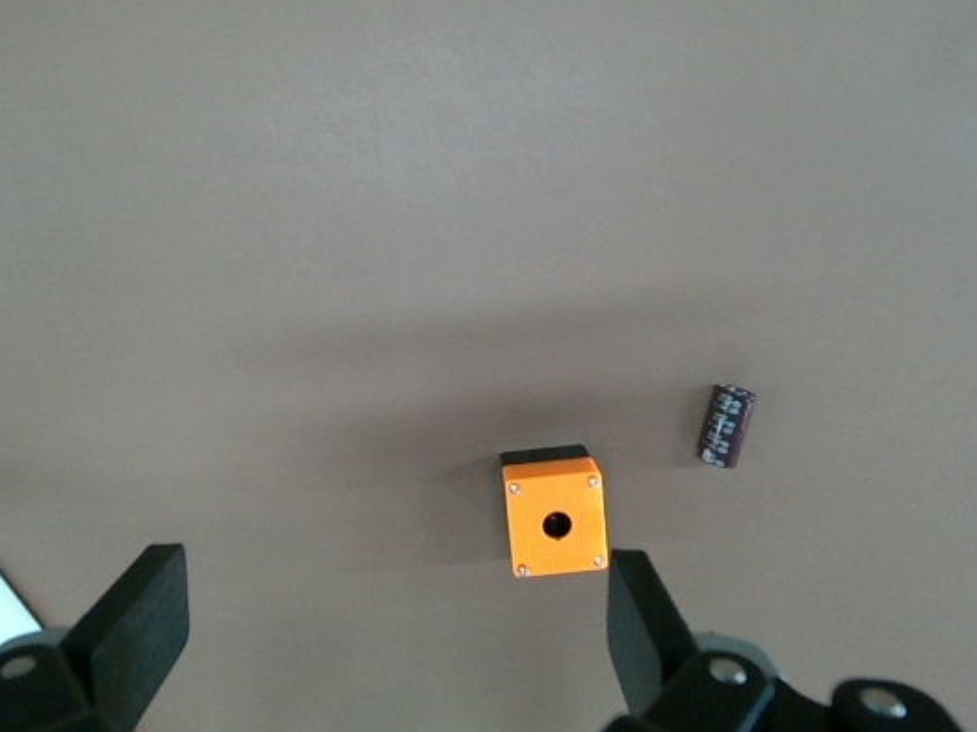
Input: How far left or right of the fingertips is the cube at <554, 511>, in centimeters? Tell me briefly.
Output: Probably 9.0 cm right.
Input: From the camera, how far is the cube at <554, 511>, in centimeters? Answer in a sentence.
Output: It's roughly 53.3 cm from the lens.
